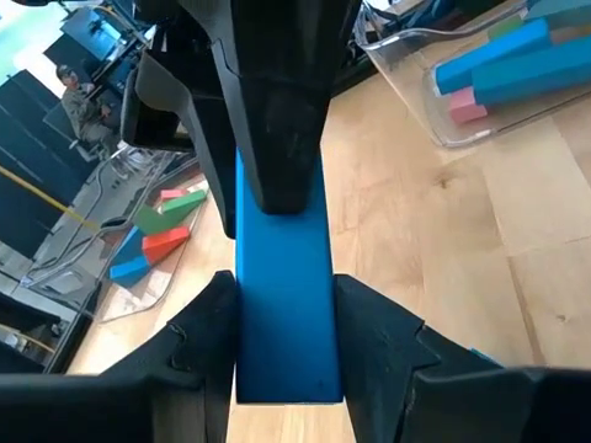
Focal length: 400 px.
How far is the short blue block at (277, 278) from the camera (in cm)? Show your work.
True size: about 2.3 cm
Opposite edges: (237, 278), (331, 278)
Apparent size = 331 - 237 = 94 px
Distance = focal length * true size / apparent size = 400 * 2.3 / 94 = 9.8 cm
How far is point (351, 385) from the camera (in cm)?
8.9
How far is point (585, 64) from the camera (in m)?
0.247
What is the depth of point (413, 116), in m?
0.368
